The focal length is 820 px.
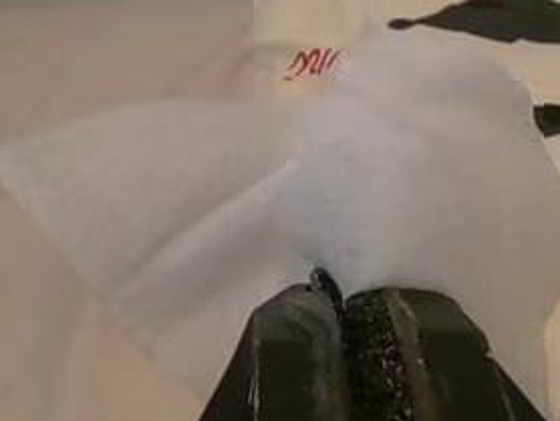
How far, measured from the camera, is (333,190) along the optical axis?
10.5 cm

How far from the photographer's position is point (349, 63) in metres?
0.13

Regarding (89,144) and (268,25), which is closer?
(89,144)

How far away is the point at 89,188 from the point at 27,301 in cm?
38.0

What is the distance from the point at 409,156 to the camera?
109mm

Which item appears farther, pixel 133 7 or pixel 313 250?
pixel 133 7

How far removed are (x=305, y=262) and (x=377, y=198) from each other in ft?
0.04

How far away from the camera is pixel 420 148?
112 millimetres

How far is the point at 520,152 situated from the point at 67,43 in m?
0.70

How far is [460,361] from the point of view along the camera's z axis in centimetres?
7.3

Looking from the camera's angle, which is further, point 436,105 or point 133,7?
point 133,7

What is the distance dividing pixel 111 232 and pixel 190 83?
0.57m

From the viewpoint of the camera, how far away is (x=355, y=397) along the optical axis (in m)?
0.07

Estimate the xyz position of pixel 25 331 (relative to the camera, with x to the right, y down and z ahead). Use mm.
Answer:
(-144, 69, 455)

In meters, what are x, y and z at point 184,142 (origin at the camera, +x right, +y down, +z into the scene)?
(-0.015, -0.010, 0.125)

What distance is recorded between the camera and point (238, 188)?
0.395 feet

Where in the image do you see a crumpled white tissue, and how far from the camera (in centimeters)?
(385, 190), 10.2 centimeters

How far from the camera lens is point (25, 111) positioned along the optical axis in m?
0.69
